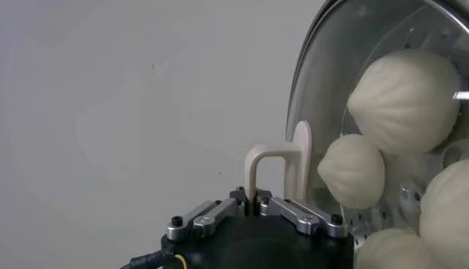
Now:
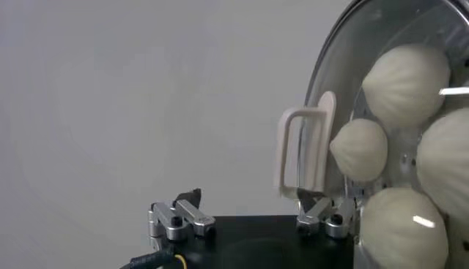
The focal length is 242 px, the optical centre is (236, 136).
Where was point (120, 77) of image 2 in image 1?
[93, 91]
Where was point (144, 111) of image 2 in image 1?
[124, 126]
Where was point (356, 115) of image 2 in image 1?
[348, 126]
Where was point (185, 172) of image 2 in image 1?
[175, 186]
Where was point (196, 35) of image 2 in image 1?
[169, 38]
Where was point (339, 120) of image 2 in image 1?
[330, 132]
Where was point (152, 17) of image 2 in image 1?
[118, 22]
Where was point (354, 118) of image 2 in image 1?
[346, 129]
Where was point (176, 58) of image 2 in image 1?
[150, 66]
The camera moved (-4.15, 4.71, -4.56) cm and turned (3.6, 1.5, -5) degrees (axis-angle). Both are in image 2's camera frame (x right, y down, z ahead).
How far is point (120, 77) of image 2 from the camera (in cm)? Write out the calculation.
Same point in image 1: (93, 91)
Lens distortion: small
Corrected for the turn = (93, 91) rotated by (-3.6, -1.5, 5) degrees = (90, 93)
Shift in x = 90 - 120 = -30 px
Pixels from centre = 90 - 236 = -146 px
Depth = (focal length · move right - pixels from centre · move ahead) / shift = (242 · (-4.15) - (-146) · (-4.56)) / (-30) = (-1004.3 - 665.76) / (-30) = -1670.06 / (-30) = 55.7 cm
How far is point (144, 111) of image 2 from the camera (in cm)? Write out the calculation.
Same point in image 1: (124, 126)
Lens distortion: small
Corrected for the turn = (124, 126) rotated by (-3.6, -1.5, 5) degrees = (117, 131)
Shift in x = 117 - 144 = -27 px
Pixels from centre = 117 - 236 = -119 px
Depth = (focal length · move right - pixels from centre · move ahead) / shift = (242 · (-4.15) - (-119) · (-4.56)) / (-27) = (-1004.3 - 542.64) / (-27) = -1546.94 / (-27) = 57.3 cm
